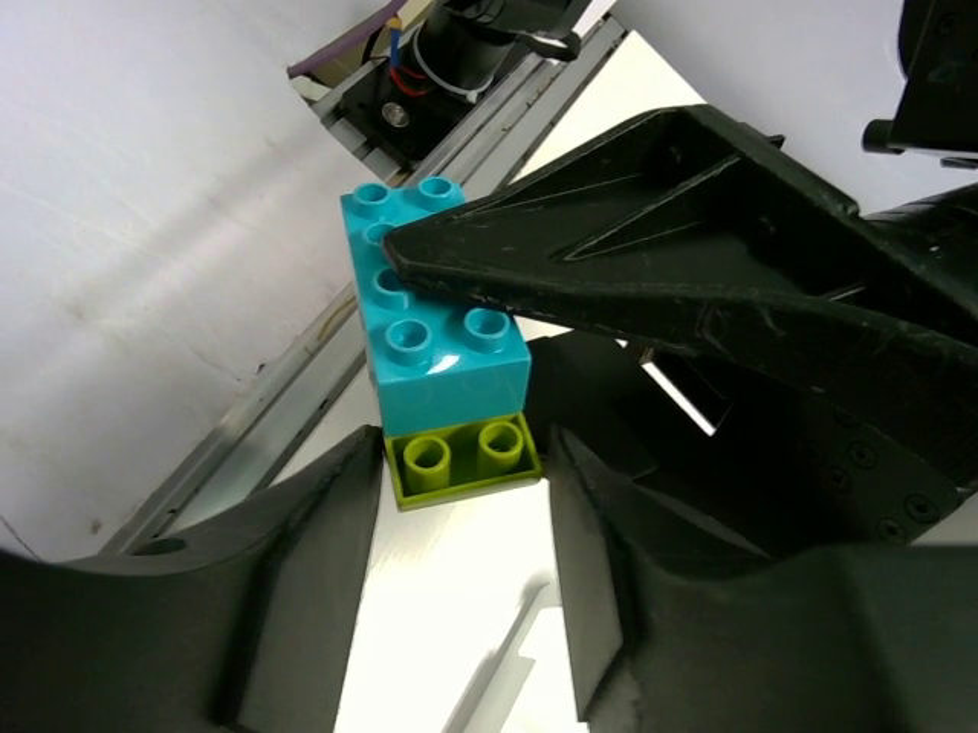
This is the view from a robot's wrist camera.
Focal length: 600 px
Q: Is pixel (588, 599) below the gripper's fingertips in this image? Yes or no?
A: Yes.
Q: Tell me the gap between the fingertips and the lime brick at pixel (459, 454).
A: 16 millimetres.
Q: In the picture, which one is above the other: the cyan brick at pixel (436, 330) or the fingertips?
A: The cyan brick at pixel (436, 330).
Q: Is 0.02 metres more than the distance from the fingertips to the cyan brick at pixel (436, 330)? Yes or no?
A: No.
